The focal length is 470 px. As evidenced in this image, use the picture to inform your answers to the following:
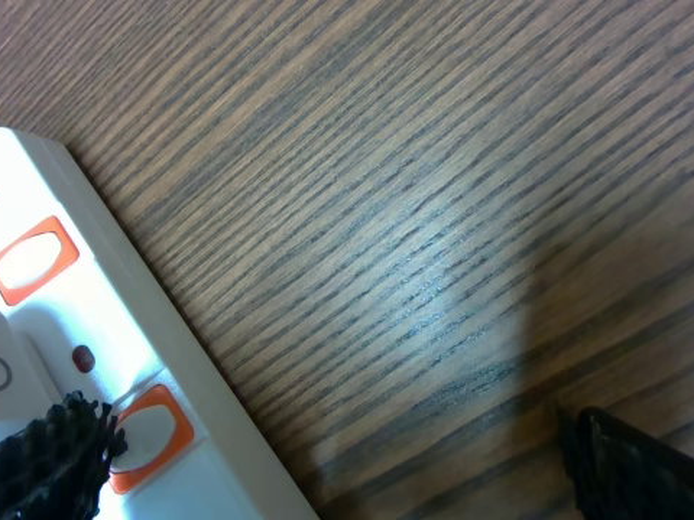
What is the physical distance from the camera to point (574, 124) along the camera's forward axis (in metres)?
0.103

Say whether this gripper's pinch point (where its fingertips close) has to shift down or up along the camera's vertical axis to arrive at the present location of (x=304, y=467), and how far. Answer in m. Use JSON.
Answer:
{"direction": "down", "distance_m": 0.018}

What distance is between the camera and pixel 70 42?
150 mm

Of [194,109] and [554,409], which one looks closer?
[554,409]

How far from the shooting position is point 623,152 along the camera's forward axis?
100 mm

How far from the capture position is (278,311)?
12.3cm

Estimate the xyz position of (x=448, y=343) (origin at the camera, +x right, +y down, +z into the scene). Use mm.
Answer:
(24, 19, 109)

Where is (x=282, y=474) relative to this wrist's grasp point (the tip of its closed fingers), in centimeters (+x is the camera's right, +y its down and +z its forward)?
(-1.5, 1.8, 2.0)

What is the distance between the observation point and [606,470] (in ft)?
0.273

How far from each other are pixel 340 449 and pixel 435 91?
91 millimetres

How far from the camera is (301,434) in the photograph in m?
0.119

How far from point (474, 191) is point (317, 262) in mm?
42

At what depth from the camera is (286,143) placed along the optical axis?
124 mm

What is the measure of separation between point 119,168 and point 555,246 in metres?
0.124

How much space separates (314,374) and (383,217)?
0.043 meters

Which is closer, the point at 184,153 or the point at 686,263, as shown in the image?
the point at 686,263

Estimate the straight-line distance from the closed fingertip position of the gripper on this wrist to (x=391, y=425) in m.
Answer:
0.021

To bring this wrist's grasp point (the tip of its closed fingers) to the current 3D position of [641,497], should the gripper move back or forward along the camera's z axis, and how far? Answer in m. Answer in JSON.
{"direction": "back", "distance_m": 0.020}

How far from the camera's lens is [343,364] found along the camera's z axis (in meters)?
0.117

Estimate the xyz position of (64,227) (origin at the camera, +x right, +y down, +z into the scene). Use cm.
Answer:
(-7.4, -0.9, 12.1)

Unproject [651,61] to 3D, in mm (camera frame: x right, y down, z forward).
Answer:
(65, -42, 99)

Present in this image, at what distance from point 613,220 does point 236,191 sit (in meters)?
0.093

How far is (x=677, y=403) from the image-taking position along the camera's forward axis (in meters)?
0.095

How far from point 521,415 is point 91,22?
0.555 ft

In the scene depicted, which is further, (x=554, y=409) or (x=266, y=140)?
(x=266, y=140)
